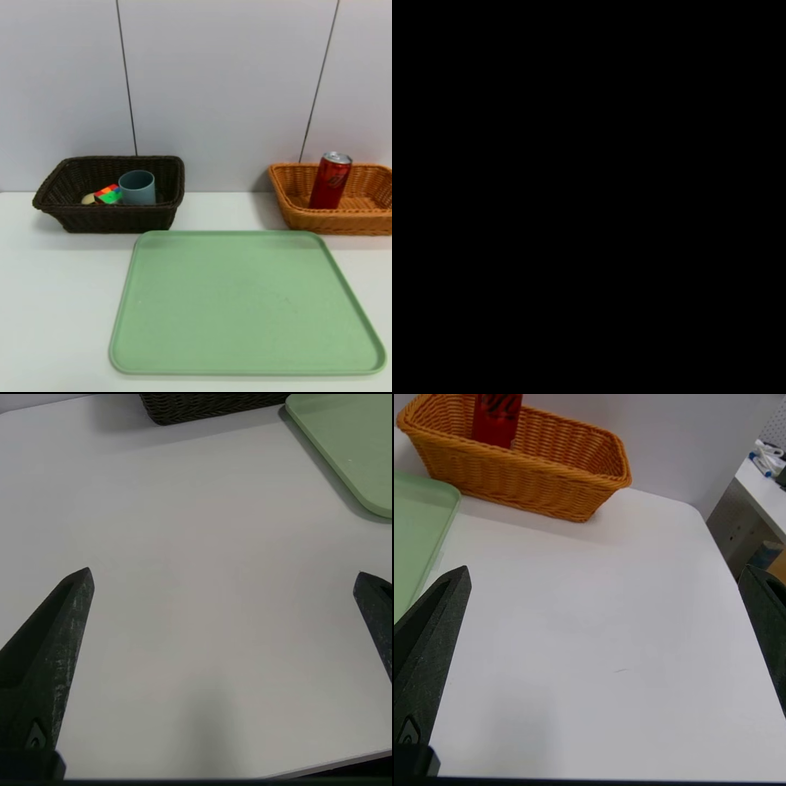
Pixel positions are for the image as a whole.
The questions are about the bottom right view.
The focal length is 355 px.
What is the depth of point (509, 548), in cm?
42.7
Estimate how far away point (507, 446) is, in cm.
46.2
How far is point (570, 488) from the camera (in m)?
0.451
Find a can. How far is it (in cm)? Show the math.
Pixel: (495, 418)
Endpoints: (473, 414), (517, 422)
Span in pixels = sqrt((517 - 473)^2 + (422 - 414)^2) = 45 px
Physical span: about 5.5 cm
Depth = focal length * physical span / span in pixels = 355 * 5.5 / 45 = 43.4 cm
